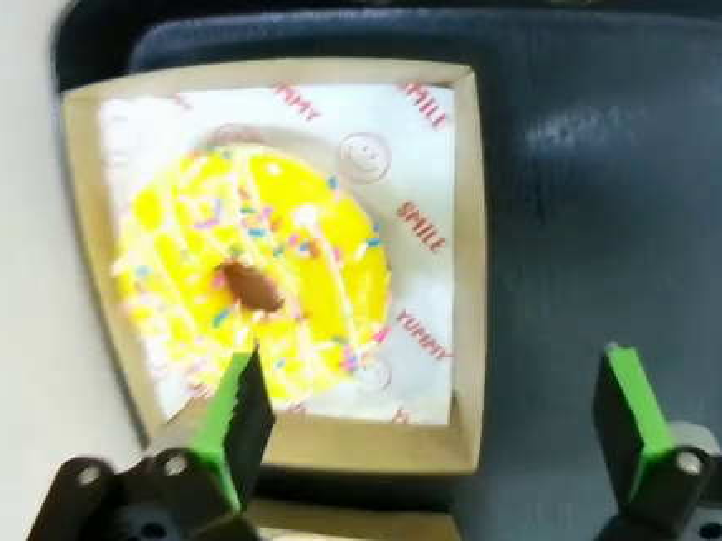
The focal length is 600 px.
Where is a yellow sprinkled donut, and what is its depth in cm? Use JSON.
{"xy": [244, 247], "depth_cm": 18.7}
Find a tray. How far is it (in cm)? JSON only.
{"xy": [681, 118], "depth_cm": 19.1}
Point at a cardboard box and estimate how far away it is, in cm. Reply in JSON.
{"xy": [307, 442], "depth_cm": 22.3}
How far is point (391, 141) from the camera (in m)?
0.19
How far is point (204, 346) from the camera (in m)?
0.20
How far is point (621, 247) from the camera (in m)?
0.21
